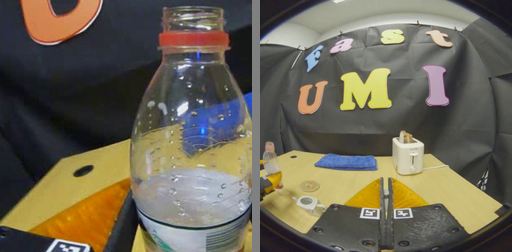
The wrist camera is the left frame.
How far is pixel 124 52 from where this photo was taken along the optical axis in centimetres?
60.9

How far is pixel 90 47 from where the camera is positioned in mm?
637

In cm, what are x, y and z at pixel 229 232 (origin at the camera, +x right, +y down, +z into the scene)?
(3.9, 5.4, 10.0)

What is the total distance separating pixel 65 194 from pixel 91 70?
13.52 inches

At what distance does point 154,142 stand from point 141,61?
21.01 inches

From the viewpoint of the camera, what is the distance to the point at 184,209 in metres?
0.098

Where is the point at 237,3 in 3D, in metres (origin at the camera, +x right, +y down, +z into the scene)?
(0.234, -0.299, 0.477)

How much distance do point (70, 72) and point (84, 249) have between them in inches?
25.07

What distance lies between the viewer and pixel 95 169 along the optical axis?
1.879ft

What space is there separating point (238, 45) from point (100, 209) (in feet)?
1.731

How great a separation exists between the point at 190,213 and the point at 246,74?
1.751 ft

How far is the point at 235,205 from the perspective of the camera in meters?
0.097

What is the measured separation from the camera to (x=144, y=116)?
103 millimetres

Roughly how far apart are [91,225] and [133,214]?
23 millimetres

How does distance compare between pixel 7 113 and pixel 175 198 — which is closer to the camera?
pixel 175 198

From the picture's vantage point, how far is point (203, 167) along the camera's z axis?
0.093 metres

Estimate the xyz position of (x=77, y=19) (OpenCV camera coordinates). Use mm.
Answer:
(-138, -296, 624)

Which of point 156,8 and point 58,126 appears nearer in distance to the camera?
point 156,8

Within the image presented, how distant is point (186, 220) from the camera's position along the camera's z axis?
0.099 m

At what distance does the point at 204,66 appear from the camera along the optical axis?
0.293 feet

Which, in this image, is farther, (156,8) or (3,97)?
(3,97)

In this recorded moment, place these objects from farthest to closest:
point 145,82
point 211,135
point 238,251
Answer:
point 145,82 > point 238,251 > point 211,135

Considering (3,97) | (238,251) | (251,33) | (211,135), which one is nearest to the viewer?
(211,135)
